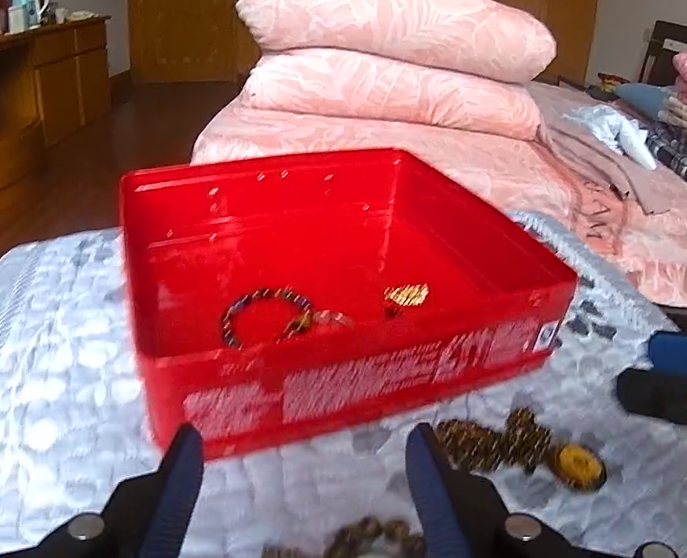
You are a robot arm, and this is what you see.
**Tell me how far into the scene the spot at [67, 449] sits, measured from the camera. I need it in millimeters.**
Its depth is about 205 millimeters.

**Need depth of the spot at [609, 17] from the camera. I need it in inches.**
I'd say 104.2 inches.

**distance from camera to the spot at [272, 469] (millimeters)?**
It's roughly 215 millimeters from the lens.

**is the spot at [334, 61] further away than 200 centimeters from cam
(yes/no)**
No.

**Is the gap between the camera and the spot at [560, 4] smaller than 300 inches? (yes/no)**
Yes.

